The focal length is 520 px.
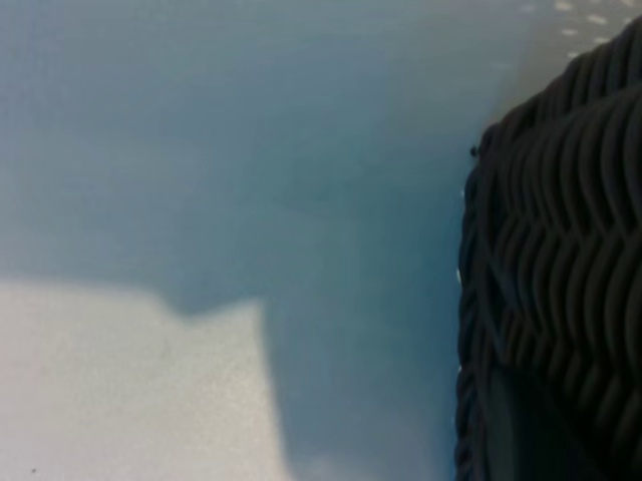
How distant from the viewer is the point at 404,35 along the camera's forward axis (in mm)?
121
